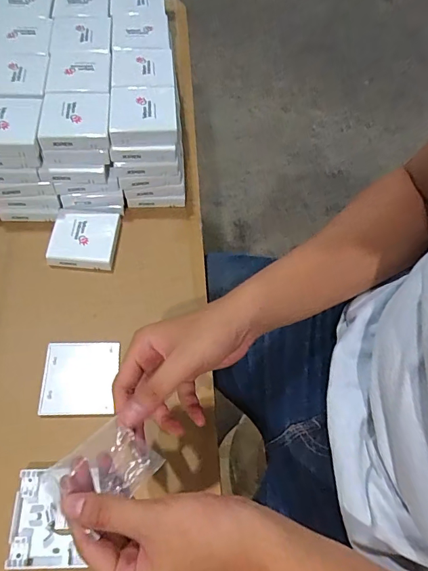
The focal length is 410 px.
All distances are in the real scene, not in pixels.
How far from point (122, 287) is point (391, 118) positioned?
5.795ft

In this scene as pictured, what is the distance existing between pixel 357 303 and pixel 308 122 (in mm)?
1669

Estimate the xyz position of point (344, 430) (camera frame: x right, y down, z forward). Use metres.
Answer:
(0.116, 0.130, 0.373)

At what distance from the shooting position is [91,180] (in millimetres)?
536

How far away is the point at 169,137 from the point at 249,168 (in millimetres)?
1258

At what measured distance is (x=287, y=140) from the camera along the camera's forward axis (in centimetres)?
181.1

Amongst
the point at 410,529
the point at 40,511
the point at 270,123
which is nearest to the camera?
the point at 410,529

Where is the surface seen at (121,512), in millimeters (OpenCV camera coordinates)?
(-62, 152, 271)

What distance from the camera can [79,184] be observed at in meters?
0.544

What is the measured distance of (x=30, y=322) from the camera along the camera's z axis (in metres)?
0.515

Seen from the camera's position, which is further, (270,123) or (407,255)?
(270,123)

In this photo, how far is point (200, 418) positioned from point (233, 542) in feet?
0.391

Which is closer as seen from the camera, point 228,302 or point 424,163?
point 228,302

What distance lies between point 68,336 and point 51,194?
0.198 m

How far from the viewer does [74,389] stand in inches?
18.42

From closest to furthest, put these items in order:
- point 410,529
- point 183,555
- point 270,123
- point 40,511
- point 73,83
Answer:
point 183,555 < point 410,529 < point 40,511 < point 73,83 < point 270,123

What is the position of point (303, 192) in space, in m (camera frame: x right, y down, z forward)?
(0.356, -0.377, 1.677)

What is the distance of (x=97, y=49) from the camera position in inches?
22.64

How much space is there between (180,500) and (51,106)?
0.480 meters

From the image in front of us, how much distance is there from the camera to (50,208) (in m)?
0.567

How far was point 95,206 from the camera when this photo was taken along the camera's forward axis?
57.5 centimetres

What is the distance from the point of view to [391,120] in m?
1.869

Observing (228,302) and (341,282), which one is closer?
(228,302)
